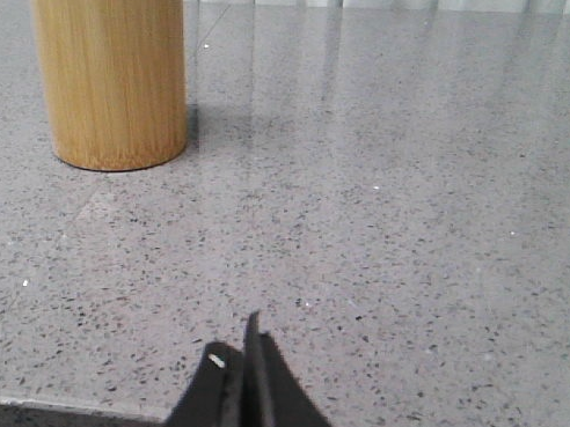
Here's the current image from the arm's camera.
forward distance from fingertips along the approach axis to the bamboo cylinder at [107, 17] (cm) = 19.9
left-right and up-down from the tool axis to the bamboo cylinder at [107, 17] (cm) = 6.4 left; 6.8 up
